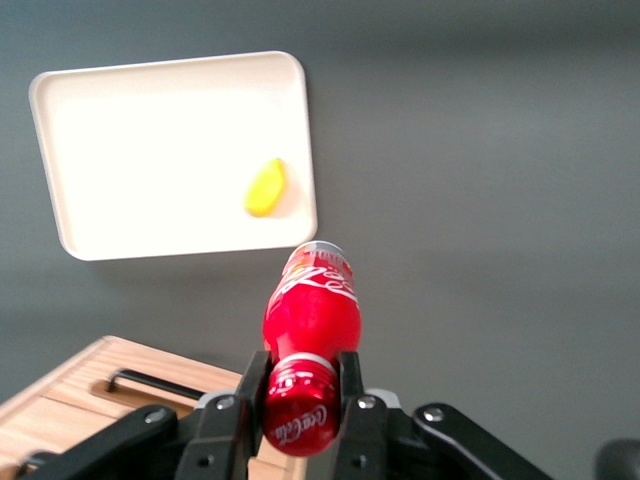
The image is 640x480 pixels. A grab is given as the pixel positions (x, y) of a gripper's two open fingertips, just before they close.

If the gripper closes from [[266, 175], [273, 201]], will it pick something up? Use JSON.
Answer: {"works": false, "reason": "too_narrow"}

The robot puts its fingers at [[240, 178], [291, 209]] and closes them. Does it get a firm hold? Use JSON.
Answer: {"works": true}

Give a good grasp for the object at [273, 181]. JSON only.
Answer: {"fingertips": [[249, 176], [289, 199]]}

